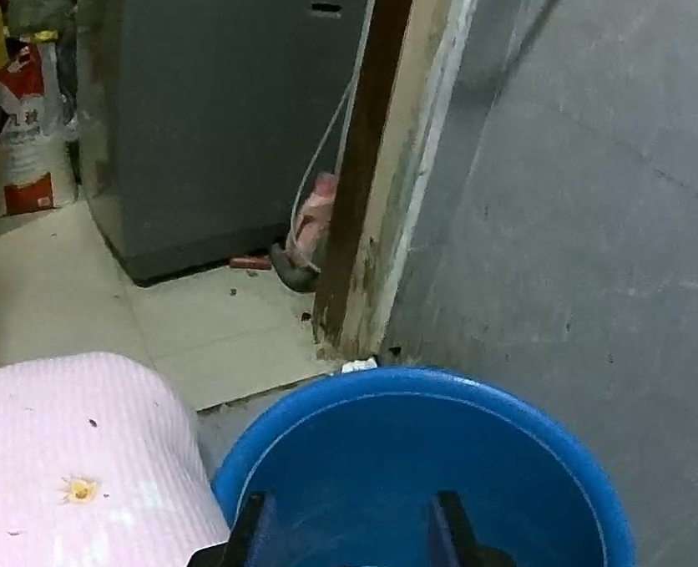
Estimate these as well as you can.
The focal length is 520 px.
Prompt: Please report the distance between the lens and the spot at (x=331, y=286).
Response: 968 mm

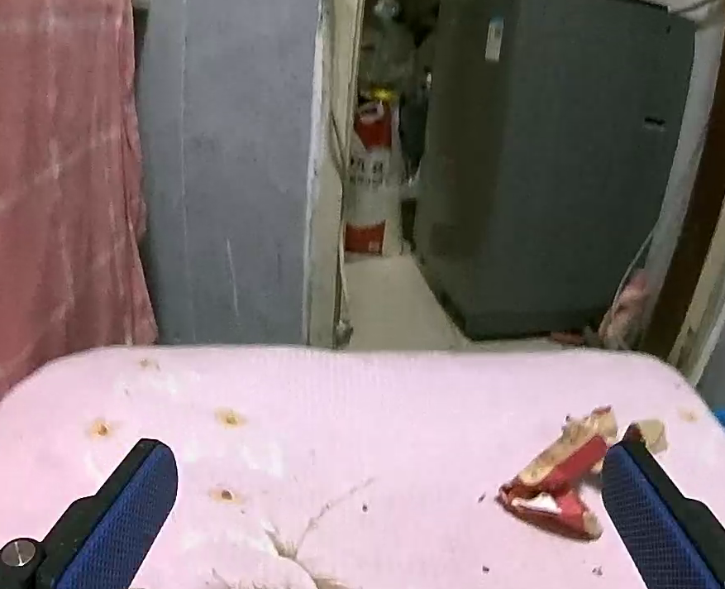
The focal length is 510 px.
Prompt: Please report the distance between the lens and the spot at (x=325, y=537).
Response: 200 mm

